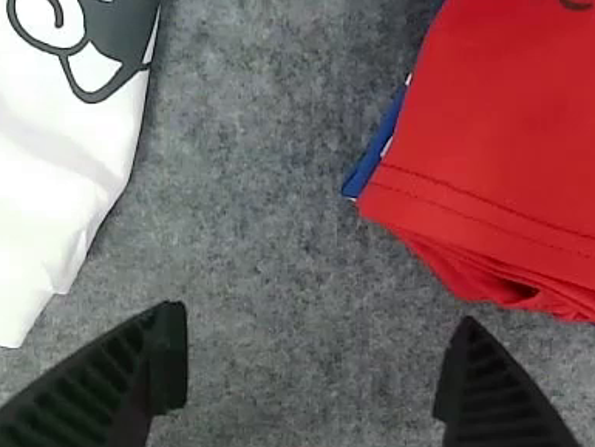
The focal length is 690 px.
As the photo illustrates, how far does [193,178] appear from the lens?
243mm

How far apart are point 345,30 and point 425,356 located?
0.405 feet

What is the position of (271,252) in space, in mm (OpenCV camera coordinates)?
(-10, 11, 252)

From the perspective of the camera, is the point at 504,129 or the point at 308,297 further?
the point at 308,297

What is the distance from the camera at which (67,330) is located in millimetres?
252

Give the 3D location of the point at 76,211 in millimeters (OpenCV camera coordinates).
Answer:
(-77, -4, 237)

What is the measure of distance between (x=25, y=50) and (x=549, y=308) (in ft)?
0.625

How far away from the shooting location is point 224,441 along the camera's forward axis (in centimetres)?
26.9

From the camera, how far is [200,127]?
0.238 metres

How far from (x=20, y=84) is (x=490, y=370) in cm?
17.9

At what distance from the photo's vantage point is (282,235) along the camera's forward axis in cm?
25.1

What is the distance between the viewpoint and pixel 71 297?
0.249m

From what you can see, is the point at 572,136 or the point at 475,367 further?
the point at 572,136

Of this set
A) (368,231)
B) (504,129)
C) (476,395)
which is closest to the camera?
(476,395)

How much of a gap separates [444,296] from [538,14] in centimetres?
10.4

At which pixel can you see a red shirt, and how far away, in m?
(591, 71), 0.209 m

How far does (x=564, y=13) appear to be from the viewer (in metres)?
0.207

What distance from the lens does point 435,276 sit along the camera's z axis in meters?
0.260
